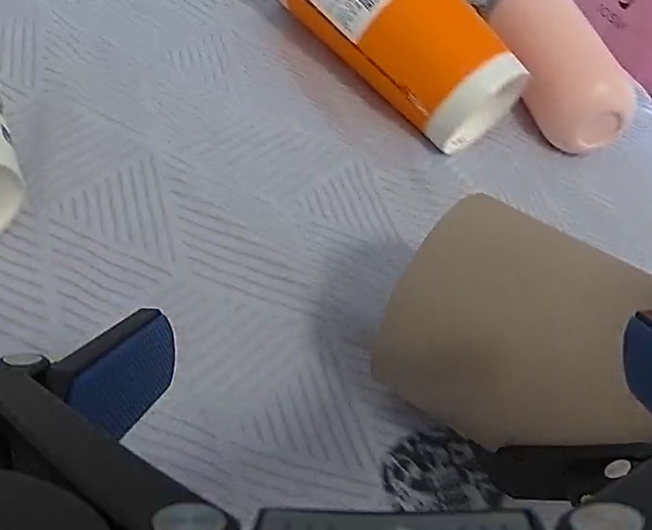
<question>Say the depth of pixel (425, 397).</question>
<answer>223 mm</answer>
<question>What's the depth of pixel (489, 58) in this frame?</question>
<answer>316 mm</answer>
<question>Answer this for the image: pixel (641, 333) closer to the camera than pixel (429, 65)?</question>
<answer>Yes</answer>
